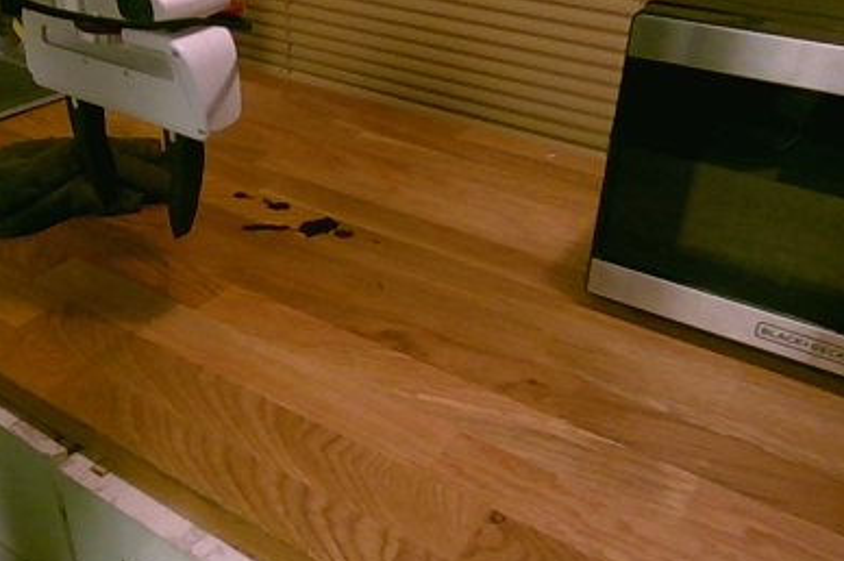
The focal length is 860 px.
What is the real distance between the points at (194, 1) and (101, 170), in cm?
19.9
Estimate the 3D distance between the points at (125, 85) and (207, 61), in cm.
8.2
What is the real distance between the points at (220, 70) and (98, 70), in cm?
10.8
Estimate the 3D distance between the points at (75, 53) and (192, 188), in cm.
13.1
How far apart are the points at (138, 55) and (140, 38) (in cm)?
2.6
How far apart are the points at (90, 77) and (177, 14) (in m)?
0.122
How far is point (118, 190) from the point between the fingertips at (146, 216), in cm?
4.2
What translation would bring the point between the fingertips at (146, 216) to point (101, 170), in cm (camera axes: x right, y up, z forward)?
-3.7, 3.7, 0.0
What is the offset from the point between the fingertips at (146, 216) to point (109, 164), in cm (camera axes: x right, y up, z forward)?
-3.1, 4.3, 0.5
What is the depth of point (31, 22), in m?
0.654
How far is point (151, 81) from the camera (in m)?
0.596
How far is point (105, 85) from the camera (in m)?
0.630
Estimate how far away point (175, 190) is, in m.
0.642
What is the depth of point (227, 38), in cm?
58.0
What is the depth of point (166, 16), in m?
0.543
